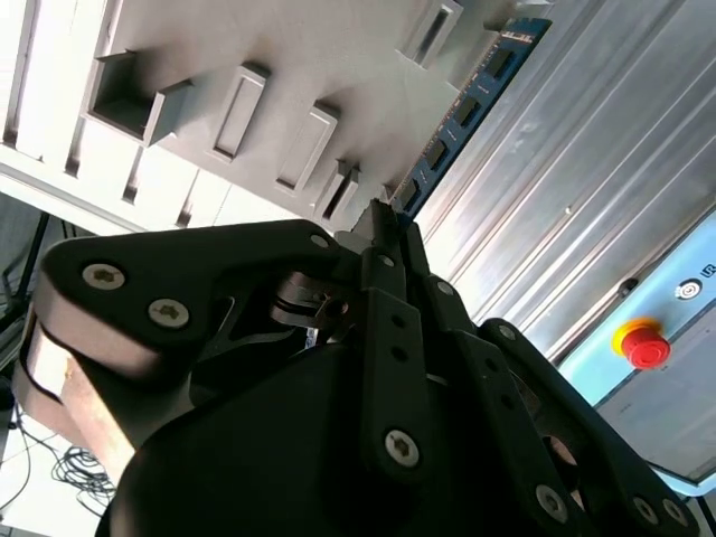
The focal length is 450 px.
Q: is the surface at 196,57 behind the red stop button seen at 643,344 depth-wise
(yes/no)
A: No
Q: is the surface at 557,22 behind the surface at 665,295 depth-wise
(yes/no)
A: No
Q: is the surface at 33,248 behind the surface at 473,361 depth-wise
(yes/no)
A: Yes
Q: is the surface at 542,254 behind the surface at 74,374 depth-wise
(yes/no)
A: Yes
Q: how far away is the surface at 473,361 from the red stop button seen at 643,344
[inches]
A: The red stop button seen at 643,344 and the surface at 473,361 sit about 11.2 inches from each other.
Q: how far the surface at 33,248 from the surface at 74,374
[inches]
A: The distance from the surface at 33,248 to the surface at 74,374 is 48.3 inches.
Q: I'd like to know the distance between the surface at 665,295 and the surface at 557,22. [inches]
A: The surface at 557,22 lies at a distance from the surface at 665,295 of about 7.9 inches.
